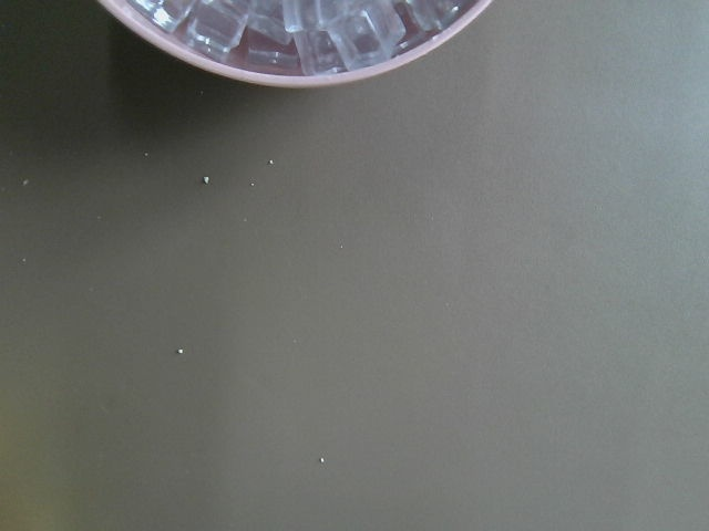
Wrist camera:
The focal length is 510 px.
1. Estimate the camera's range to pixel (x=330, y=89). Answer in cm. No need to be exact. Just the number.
28
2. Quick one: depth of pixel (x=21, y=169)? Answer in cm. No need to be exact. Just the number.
28
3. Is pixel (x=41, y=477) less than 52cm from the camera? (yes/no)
yes
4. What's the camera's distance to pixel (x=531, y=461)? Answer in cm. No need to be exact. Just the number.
31
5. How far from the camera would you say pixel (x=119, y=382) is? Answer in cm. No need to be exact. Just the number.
30
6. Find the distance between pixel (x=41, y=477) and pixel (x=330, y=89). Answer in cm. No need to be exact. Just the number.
28
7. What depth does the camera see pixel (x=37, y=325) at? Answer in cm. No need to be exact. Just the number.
29
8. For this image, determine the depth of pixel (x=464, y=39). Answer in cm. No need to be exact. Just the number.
28
